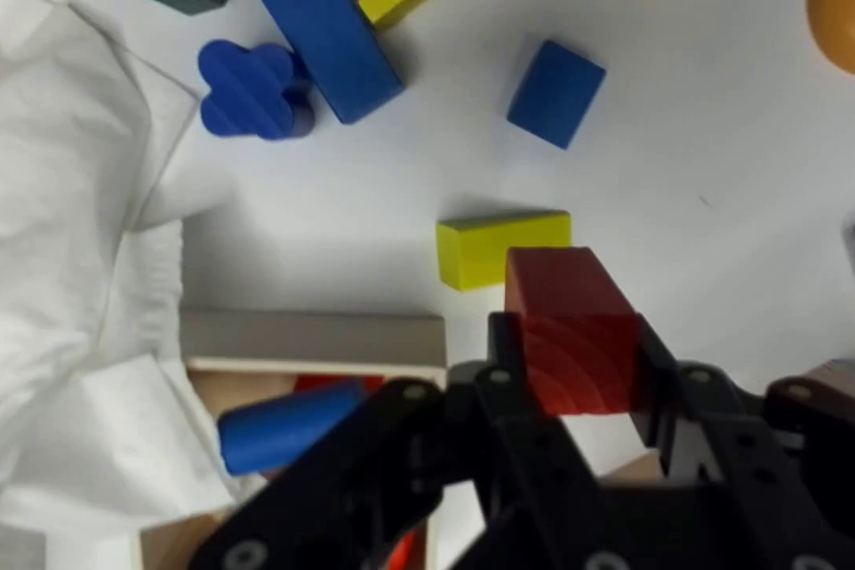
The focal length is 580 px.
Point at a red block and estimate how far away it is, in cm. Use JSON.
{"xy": [568, 302], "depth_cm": 15.4}
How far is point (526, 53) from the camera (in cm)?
25.3
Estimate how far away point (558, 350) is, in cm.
14.7
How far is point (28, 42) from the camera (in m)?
0.23
